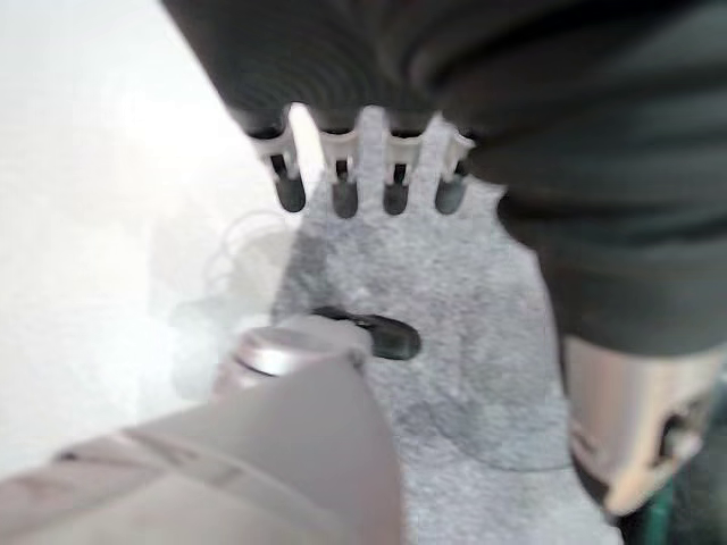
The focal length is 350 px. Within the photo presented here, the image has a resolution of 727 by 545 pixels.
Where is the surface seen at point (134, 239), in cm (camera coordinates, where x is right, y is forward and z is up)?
(-40.0, 60.1, 9.2)

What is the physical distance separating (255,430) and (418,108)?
125 mm

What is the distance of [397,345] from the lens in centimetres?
59.2

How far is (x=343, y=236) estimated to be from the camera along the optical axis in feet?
2.04

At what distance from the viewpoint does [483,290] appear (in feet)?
2.08

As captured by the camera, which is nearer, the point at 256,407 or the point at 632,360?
the point at 632,360

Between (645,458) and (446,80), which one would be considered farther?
(645,458)

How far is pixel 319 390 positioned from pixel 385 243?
451 mm

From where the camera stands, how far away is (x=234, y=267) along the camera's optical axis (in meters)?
0.61

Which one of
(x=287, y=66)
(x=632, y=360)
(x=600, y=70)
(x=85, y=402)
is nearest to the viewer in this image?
(x=600, y=70)

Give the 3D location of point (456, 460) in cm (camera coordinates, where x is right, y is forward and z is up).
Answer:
(15.5, 64.2, -30.4)

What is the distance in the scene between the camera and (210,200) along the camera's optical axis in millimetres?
607

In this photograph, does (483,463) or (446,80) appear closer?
(446,80)

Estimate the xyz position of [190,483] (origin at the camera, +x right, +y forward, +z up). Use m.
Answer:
(-0.051, 0.101, -0.054)

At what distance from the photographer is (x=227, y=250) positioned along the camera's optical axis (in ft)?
2.01

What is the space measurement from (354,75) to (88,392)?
29.69 inches

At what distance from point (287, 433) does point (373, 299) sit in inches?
19.06

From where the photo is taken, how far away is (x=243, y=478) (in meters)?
0.11

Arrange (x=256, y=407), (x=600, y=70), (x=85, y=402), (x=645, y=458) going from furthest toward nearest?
(x=85, y=402), (x=256, y=407), (x=645, y=458), (x=600, y=70)

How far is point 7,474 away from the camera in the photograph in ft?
1.98

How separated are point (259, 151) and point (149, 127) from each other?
620 mm

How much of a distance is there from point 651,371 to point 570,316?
0.03 m

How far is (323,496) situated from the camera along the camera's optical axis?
126mm
